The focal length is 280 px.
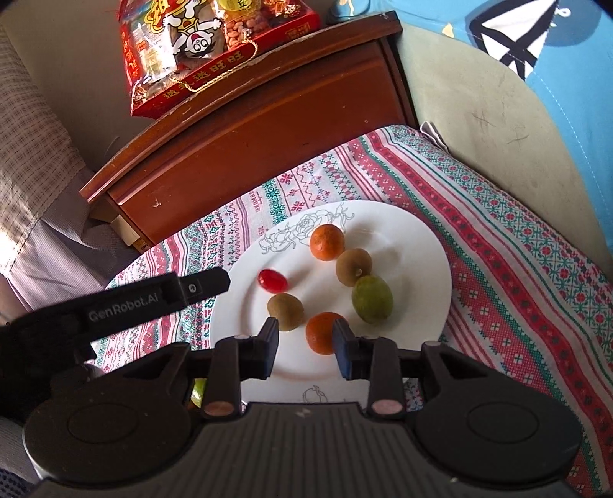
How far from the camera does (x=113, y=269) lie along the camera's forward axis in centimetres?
54.9

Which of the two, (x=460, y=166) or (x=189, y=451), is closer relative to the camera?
(x=189, y=451)

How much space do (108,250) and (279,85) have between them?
50.1 cm

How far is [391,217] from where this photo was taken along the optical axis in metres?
0.240

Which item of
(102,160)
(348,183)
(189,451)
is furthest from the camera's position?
(102,160)

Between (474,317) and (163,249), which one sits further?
(163,249)

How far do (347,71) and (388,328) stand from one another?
11.57 inches

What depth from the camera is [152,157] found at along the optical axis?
327 mm

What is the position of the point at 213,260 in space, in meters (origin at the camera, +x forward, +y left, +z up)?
(0.327, 0.104, -0.003)

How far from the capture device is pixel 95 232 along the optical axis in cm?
50.5

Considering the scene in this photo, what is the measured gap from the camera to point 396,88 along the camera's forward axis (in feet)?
1.027

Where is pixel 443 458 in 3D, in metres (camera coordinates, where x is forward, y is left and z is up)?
(0.038, -0.026, -0.037)

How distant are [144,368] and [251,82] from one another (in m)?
0.308

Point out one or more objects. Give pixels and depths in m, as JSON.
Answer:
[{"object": "red cherry tomato", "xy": [273, 278], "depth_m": 0.245}, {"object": "green fruit", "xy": [372, 299], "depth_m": 0.179}, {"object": "white plate", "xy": [402, 238], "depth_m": 0.223}]

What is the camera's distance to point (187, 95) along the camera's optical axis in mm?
480

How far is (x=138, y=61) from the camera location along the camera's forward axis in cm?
39.4

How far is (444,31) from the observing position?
0.546ft

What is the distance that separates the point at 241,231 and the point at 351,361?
0.276 m
